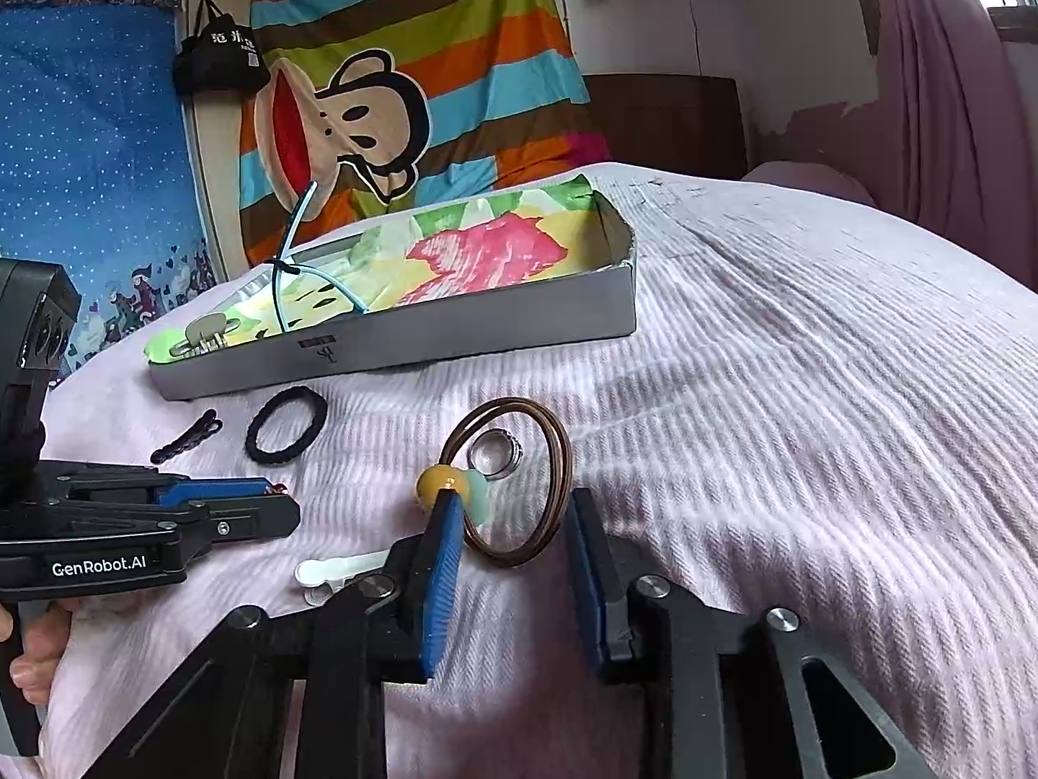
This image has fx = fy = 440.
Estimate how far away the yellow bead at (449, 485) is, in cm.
15.2
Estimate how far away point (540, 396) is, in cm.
18.5
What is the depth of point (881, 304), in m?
0.135
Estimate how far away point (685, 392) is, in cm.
15.0
